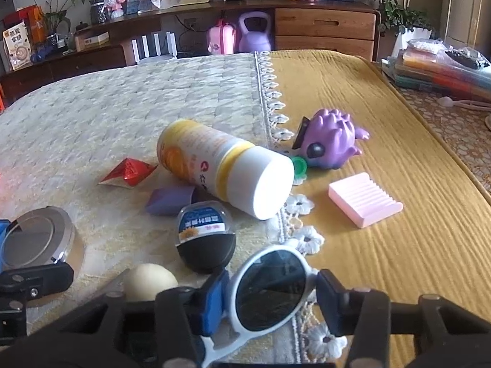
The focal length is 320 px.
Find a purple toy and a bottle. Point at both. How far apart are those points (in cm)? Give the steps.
Purple toy: pixel (324, 140), depth ≈ 23.7 cm
Bottle: pixel (251, 177), depth ≈ 19.3 cm
Difference in the image plane ≈ 6.1 cm
Depth difference = 23.7 − 19.3 = 4.4 cm
Straight-line distance = √(difference in the image plane² + depth difference²) = √(6.1² + 4.4²) = 7.5 cm
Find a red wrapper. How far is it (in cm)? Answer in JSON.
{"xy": [130, 171], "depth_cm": 23.4}
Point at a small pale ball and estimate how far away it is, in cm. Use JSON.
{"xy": [147, 279], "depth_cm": 15.5}
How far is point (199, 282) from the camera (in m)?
0.181
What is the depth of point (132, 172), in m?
0.234
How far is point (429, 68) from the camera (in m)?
0.411
